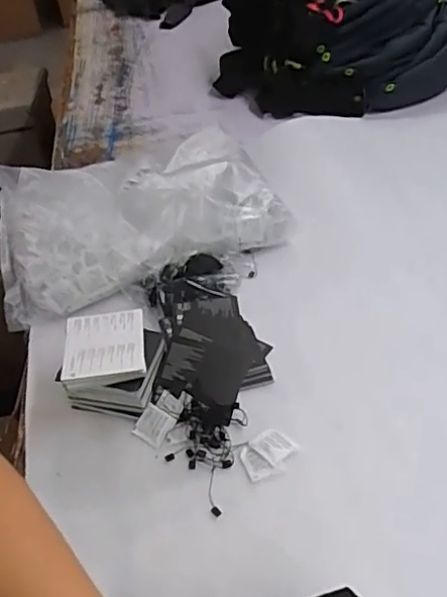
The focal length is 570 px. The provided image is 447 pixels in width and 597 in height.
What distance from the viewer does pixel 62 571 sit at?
37.3 cm

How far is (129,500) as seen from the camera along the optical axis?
60.9 cm

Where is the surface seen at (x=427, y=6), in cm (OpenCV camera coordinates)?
(44.1, -63.3, 125.0)

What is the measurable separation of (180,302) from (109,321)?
0.115 metres

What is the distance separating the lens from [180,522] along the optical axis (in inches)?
23.04

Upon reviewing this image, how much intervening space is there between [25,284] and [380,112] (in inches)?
34.22

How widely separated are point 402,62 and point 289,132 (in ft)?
0.896

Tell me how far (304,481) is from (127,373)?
0.224m

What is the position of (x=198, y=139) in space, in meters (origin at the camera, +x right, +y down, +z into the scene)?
(-0.048, -0.295, 1.063)

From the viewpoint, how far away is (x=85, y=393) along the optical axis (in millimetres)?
682

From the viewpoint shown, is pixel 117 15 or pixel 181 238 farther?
pixel 117 15

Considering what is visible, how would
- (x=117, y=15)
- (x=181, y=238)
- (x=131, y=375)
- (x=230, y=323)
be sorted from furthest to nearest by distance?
1. (x=117, y=15)
2. (x=181, y=238)
3. (x=230, y=323)
4. (x=131, y=375)

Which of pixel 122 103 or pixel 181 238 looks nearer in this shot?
pixel 181 238

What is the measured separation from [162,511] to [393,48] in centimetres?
105.6

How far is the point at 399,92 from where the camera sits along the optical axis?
1.242 meters

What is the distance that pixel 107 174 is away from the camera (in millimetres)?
1014

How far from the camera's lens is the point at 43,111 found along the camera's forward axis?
2202 mm

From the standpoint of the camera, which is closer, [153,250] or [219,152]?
[153,250]

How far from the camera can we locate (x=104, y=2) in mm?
2079

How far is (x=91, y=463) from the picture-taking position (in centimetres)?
65.2

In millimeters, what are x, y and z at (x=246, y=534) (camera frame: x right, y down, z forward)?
(22, 234, 570)

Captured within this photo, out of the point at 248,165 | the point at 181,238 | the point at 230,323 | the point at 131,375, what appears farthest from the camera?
the point at 248,165

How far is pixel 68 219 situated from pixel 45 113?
1530mm
